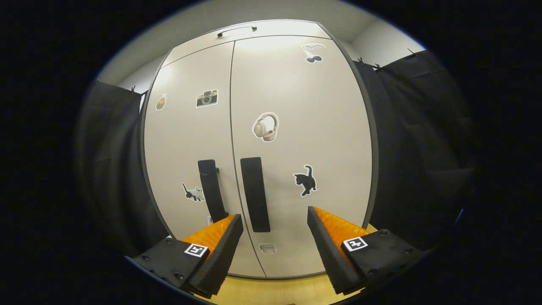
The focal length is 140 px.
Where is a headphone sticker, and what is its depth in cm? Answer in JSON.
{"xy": [266, 124], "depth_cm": 22.9}
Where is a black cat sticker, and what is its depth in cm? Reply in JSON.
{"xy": [305, 180], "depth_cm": 23.4}
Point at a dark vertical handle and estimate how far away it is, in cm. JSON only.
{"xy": [251, 163], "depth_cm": 19.9}
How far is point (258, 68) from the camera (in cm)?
22.3
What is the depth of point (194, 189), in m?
0.25
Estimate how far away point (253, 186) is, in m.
0.20
